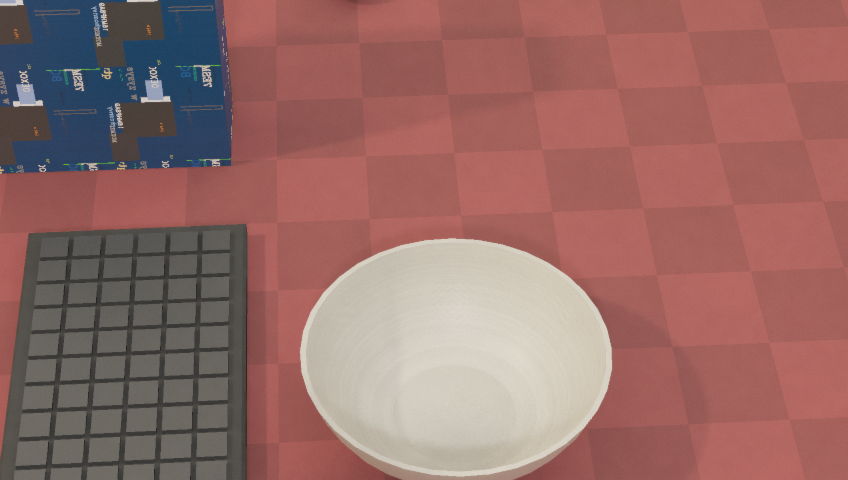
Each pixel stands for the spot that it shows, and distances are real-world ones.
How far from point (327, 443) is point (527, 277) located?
0.475 feet

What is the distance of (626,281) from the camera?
1049mm

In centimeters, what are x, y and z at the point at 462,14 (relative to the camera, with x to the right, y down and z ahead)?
(2.7, -15.6, 122.4)

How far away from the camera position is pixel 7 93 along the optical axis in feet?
3.48

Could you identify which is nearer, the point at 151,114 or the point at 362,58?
the point at 151,114

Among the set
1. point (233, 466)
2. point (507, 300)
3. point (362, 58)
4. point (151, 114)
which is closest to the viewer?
point (233, 466)

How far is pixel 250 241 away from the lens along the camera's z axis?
107.0 centimetres

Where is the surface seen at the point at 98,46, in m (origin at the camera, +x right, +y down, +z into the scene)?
(-0.192, -0.114, 1.040)

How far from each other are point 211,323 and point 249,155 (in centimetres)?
15.8

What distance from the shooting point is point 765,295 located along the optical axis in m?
1.04

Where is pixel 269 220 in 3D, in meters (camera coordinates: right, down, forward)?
(-0.095, -0.012, 1.082)

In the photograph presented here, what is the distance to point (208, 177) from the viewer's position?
1109mm

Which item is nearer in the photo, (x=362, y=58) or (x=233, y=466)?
(x=233, y=466)

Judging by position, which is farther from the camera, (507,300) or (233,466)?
(507,300)

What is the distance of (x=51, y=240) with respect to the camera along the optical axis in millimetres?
1045

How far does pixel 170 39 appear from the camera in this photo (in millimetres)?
1039

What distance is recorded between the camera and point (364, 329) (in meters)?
0.99

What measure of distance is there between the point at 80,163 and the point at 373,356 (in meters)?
0.25

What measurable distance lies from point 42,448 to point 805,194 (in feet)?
1.61

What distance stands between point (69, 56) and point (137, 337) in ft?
0.58

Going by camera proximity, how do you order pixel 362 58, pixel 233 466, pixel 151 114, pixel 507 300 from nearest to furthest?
1. pixel 233 466
2. pixel 507 300
3. pixel 151 114
4. pixel 362 58

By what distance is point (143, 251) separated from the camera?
1.04 meters

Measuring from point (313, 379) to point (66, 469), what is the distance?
13.8cm
